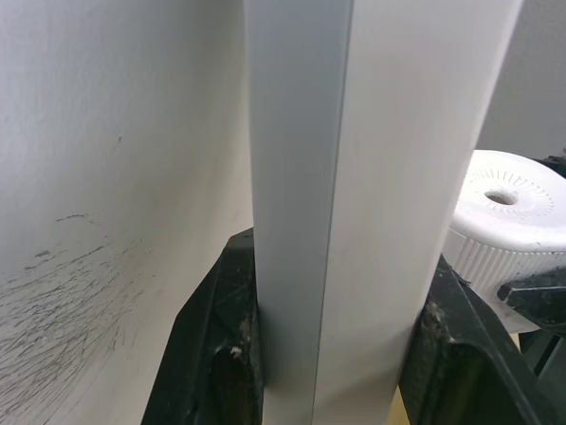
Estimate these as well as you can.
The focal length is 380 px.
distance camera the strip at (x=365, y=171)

50 millimeters

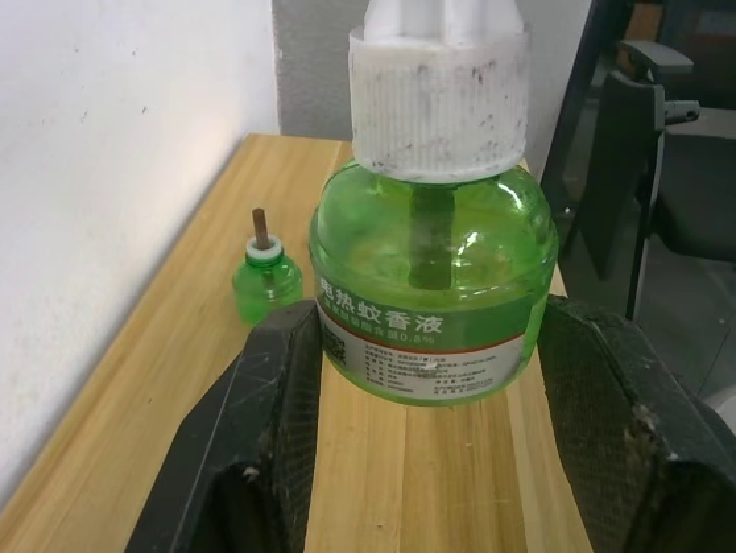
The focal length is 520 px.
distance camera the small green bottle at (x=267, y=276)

300 millimeters

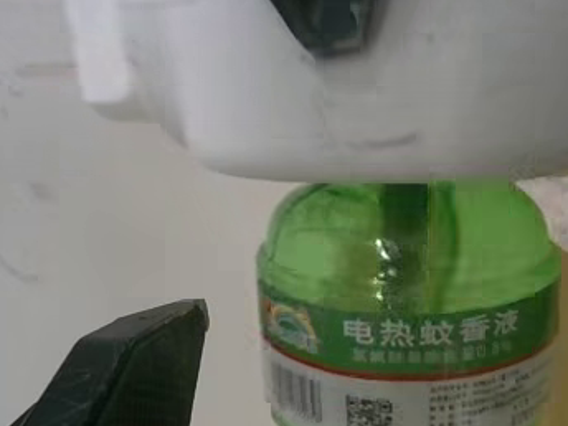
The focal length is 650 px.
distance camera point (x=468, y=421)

89 millimeters

